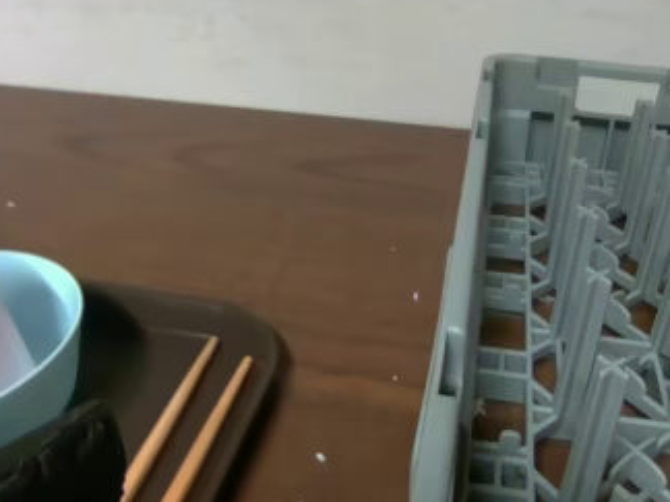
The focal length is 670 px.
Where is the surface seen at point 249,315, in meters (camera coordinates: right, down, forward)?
(-0.045, 0.034, 0.377)

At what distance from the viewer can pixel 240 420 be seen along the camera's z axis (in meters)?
0.314

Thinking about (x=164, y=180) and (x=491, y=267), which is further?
(x=164, y=180)

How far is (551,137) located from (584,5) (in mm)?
125

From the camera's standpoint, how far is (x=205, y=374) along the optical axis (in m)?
0.342

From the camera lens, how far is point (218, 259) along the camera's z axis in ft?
1.420

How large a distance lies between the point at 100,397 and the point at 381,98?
0.367 m

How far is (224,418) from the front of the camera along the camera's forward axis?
31.5cm

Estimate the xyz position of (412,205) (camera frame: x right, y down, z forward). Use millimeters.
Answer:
(57, -33, 483)

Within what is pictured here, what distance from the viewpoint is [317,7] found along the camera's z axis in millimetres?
571

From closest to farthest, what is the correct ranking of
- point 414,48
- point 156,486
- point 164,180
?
point 156,486 < point 164,180 < point 414,48

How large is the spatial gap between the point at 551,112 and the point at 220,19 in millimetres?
302

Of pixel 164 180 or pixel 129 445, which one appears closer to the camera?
pixel 129 445

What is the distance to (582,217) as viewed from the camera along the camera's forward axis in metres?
0.302

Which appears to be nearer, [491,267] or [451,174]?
[491,267]

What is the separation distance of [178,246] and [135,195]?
0.258 ft

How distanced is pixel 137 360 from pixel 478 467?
0.585 ft

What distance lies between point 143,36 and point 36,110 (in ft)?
0.377

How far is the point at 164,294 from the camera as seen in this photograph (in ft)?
1.300

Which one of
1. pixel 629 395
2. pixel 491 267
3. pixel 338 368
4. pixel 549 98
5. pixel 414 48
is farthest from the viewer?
pixel 414 48

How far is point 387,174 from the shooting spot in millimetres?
524

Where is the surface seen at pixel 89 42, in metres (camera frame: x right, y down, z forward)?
(-0.221, -0.192, 0.639)

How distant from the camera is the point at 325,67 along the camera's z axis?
1.957 feet
